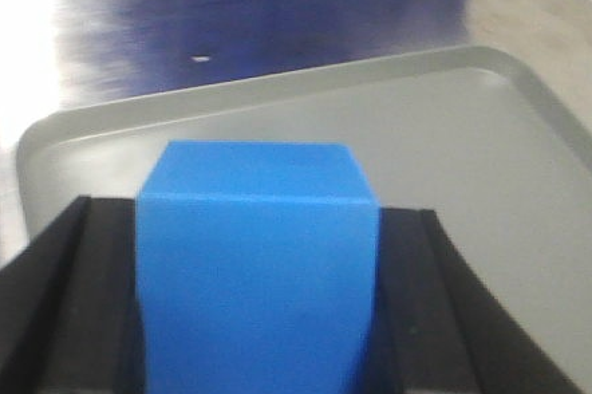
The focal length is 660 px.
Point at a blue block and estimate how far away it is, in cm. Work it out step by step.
Position in the image: (255, 279)
Endpoints: (137, 277), (375, 281)
Apparent size = √((375 - 137)² + (281 - 277)²) = 238 px
Physical size ≈ 3.4 cm
Depth = focal length × physical size / apparent size = 660 × 3.4 / 238 = 9.4 cm
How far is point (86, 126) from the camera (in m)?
0.367
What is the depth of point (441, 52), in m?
0.454
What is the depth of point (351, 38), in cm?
47.9
